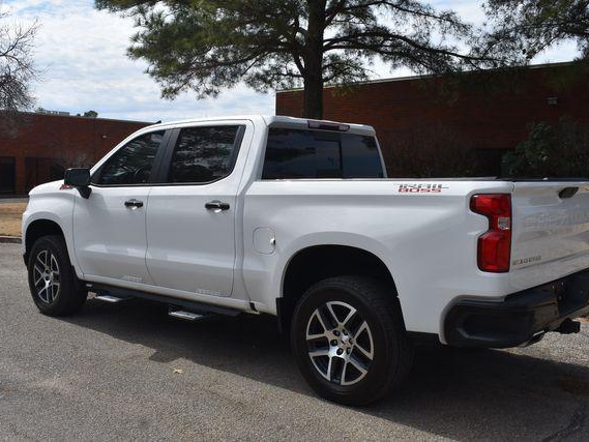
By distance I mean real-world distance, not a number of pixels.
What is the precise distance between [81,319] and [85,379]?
1.93 meters

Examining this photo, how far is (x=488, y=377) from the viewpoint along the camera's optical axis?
15.2 ft

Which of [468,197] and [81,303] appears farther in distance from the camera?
[81,303]

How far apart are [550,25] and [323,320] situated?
10.3m

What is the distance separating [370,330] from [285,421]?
2.58 ft

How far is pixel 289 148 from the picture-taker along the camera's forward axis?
4875mm

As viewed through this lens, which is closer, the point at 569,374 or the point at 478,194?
the point at 478,194

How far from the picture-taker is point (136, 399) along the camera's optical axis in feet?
13.6

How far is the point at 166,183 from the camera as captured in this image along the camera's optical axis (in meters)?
5.15

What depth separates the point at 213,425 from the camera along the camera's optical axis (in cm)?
373

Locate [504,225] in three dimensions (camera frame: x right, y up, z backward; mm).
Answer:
(1185, -23, -3382)

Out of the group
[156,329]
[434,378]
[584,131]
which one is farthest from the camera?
[584,131]

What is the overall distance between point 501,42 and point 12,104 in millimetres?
18451

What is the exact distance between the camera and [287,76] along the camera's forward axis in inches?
673

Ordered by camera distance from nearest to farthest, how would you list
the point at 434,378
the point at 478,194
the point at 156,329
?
the point at 478,194 → the point at 434,378 → the point at 156,329

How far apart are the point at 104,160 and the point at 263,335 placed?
7.47ft

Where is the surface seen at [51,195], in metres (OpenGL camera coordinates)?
(-2.53, 0.27, -6.22)

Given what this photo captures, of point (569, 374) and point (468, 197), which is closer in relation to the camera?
point (468, 197)

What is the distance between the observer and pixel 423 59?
1528cm

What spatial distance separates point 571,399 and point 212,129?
3419mm

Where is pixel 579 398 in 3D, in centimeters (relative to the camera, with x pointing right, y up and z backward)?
(200, -125, -422)

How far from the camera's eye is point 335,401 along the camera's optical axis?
13.3 feet

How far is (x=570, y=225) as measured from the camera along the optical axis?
4.08 m
